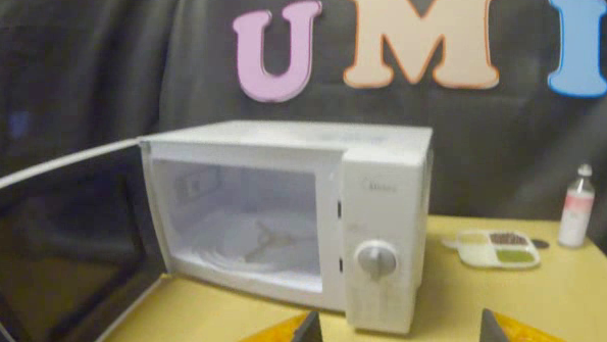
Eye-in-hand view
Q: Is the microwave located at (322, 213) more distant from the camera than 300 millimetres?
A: yes
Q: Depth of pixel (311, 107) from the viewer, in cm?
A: It's 78.2 centimetres away.
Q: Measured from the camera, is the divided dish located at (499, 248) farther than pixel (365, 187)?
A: yes
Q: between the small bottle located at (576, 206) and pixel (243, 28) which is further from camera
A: Pixel (243, 28) is the more distant one.
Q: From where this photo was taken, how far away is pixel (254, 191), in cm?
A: It's roughly 69.8 centimetres from the lens.
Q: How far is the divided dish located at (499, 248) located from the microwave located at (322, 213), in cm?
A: Somewhere around 40.2 centimetres.
